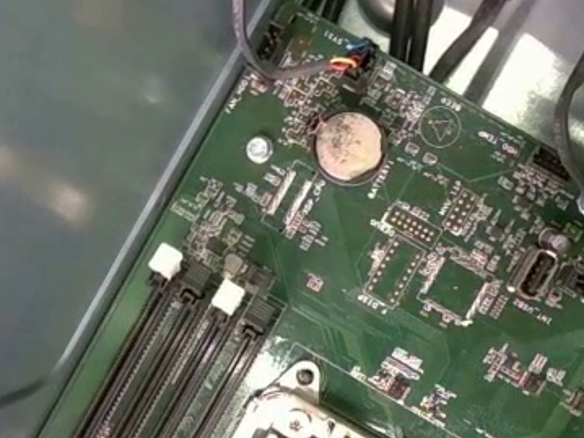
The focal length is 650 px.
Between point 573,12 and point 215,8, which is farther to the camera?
point 573,12

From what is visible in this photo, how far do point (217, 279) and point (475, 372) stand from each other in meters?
0.08

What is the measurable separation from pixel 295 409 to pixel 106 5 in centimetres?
11.9

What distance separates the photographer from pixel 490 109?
20.1 cm

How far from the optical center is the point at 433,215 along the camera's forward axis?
19.0 cm

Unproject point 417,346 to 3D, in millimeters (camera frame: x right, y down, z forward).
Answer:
(38, 38, 189)

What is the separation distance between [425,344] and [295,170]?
6.5 centimetres

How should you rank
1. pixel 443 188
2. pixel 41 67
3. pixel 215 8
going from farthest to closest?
pixel 443 188
pixel 215 8
pixel 41 67

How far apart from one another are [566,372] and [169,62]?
0.459 ft

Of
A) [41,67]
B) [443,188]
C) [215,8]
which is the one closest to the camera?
[41,67]

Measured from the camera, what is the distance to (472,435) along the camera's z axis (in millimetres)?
186

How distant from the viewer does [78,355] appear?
20.5cm

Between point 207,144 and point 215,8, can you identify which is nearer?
point 215,8

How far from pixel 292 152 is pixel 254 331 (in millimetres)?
54

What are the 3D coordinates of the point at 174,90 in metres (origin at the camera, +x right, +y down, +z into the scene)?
(-0.030, -0.033, 0.174)

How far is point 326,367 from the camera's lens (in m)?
0.19

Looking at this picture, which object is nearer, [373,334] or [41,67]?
[41,67]

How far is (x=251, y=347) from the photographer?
19.5 centimetres

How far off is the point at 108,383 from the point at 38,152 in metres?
0.09

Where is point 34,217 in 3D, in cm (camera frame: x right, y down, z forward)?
(-5.4, 0.0, 14.6)

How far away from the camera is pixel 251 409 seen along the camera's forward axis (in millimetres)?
195

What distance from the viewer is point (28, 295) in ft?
0.53

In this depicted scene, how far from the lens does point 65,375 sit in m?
0.20
